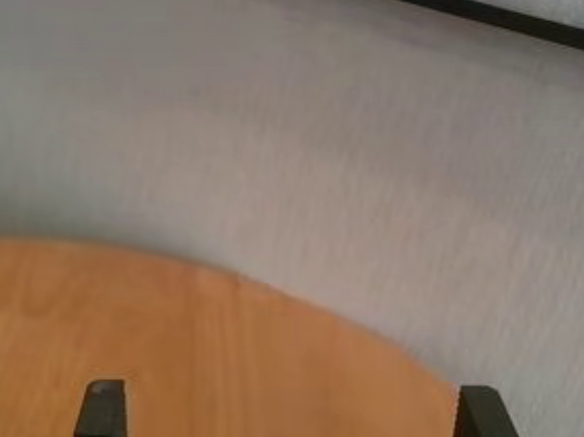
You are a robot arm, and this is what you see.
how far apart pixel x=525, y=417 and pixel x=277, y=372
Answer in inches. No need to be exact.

It comes to 7 inches.

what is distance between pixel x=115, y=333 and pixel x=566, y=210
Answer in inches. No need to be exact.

I'd say 12 inches.

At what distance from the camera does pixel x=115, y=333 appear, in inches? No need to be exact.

That's 21 inches.

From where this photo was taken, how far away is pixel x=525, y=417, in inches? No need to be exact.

Approximately 23 inches.

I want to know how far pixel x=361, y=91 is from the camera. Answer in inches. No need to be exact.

The depth is 22 inches.

